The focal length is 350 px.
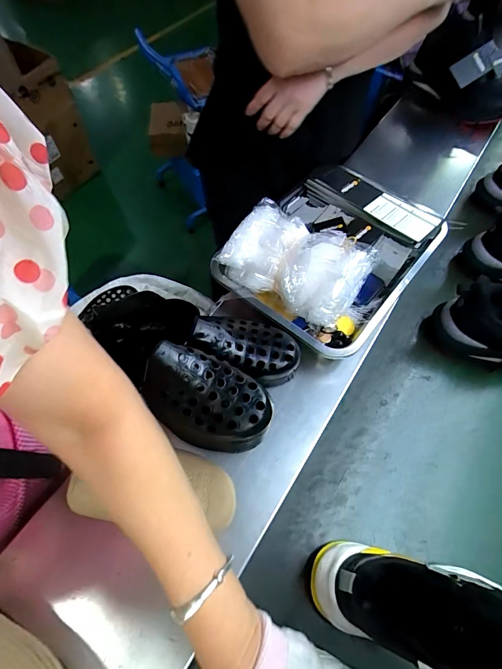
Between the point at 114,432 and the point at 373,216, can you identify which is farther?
the point at 373,216

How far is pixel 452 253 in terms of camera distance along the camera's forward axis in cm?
65.6

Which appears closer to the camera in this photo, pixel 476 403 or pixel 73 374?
pixel 73 374

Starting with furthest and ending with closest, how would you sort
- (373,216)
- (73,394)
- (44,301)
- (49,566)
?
(373,216) > (49,566) > (73,394) > (44,301)

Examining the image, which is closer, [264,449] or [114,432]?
[114,432]

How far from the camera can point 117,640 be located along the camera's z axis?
14.51 inches

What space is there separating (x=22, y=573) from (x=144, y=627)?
15.1 centimetres

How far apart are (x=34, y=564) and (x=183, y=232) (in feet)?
4.56

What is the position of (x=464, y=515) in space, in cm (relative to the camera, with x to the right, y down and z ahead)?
(27.5, 23.3, 45.4)

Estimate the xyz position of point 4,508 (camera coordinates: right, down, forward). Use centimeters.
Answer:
(-33.6, 23.7, 47.9)

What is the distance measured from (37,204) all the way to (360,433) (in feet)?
1.53

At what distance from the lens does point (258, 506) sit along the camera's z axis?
0.44 metres

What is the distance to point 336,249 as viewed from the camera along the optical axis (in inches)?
18.37

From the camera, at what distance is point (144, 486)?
0.823 feet

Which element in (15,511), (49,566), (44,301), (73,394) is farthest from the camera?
(15,511)

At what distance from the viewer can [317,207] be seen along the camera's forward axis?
1.989ft

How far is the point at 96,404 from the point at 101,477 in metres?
0.06

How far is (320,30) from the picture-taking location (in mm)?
424

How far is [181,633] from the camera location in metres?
0.37

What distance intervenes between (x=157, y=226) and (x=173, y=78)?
62.6cm

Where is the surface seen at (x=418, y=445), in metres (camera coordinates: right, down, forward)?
(0.232, 0.154, 0.489)

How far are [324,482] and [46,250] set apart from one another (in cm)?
42.8

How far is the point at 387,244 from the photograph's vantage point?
0.57m
